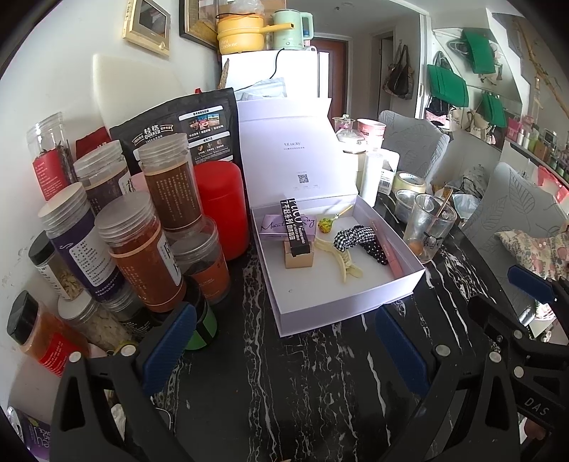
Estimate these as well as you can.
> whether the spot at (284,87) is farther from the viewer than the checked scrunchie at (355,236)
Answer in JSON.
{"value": true}
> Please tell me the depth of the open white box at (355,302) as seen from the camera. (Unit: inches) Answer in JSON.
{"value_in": 10.3}
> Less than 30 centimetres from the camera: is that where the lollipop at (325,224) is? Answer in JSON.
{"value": false}
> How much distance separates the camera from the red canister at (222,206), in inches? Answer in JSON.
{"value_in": 11.9}
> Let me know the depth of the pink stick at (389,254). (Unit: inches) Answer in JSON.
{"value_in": 13.2}
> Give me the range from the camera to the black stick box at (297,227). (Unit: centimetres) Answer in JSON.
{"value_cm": 31.8}
